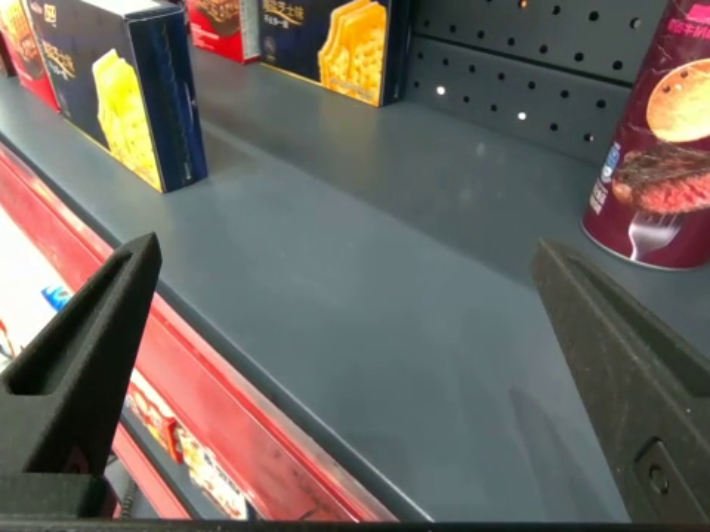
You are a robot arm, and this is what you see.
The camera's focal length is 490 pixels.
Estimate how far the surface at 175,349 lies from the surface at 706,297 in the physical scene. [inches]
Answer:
11.3
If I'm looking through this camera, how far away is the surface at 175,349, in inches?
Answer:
9.0
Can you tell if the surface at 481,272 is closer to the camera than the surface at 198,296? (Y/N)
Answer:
N
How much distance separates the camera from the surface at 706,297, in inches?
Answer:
11.2
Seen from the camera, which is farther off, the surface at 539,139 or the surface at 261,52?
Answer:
surface at 261,52
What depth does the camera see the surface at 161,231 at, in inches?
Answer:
11.0
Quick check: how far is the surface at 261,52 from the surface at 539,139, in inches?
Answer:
11.5
